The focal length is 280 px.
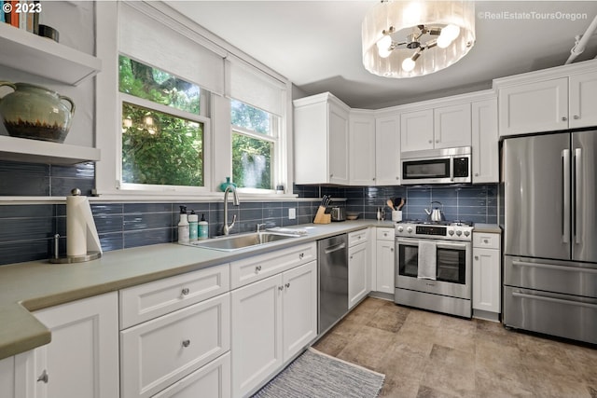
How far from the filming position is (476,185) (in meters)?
3.30

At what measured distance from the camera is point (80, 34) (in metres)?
1.52

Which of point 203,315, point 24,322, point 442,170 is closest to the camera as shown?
point 24,322

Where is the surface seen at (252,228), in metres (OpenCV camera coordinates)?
(-0.43, 0.28, 2.58)

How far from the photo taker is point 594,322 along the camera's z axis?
224 centimetres

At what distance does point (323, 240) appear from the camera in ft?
7.76

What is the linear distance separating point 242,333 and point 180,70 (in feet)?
6.11

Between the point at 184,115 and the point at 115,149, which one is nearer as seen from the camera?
the point at 115,149

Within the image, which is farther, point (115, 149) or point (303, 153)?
point (303, 153)

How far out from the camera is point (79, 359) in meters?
0.97

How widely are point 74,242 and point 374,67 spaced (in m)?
1.93

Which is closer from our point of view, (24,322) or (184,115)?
(24,322)

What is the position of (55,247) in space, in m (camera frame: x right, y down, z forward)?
(-1.20, 0.24, 1.37)

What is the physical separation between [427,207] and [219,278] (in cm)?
295

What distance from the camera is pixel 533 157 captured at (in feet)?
8.06

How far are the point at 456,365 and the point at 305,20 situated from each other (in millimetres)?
2770

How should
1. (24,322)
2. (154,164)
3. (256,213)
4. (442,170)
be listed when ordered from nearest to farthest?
1. (24,322)
2. (154,164)
3. (256,213)
4. (442,170)

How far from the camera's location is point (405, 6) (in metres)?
1.27

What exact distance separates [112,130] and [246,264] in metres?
1.12

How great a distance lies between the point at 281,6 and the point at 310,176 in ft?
5.53

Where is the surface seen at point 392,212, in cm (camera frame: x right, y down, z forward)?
(125, 19, 371)

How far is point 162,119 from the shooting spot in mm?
2025

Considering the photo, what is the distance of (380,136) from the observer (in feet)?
11.8
